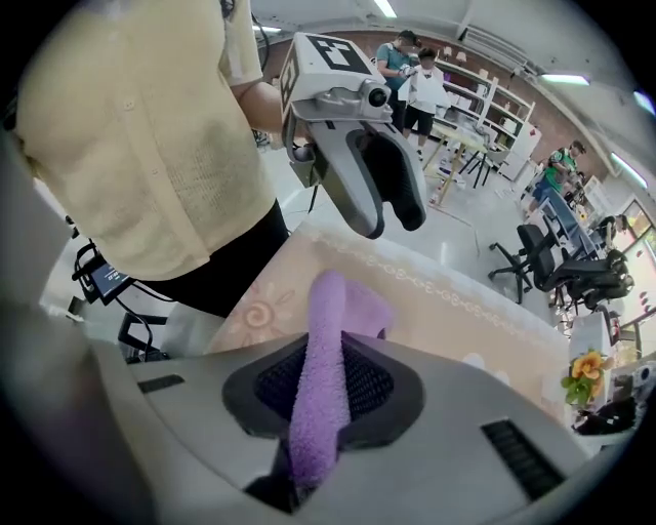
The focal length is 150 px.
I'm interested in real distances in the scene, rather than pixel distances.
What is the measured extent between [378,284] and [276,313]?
0.153 m

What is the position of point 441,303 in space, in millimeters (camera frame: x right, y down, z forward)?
(175, 71, 206)

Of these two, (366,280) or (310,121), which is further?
(366,280)

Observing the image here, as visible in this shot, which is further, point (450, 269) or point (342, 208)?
point (450, 269)

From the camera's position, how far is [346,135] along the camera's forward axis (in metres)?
0.105

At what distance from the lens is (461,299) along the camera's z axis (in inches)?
8.12

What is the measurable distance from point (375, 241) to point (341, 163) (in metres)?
0.187

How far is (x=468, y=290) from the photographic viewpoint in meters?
0.213

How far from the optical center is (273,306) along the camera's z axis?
0.681 feet

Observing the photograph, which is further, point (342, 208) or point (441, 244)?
point (441, 244)

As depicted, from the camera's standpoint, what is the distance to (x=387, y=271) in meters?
0.236

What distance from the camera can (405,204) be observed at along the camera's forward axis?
4.85 inches

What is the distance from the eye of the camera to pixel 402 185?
127 millimetres

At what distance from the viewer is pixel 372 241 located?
0.266 m

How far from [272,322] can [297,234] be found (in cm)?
15.3

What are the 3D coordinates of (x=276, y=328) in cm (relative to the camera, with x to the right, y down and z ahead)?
(-7.0, 9.5, 19.1)

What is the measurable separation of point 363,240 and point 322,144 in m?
0.188
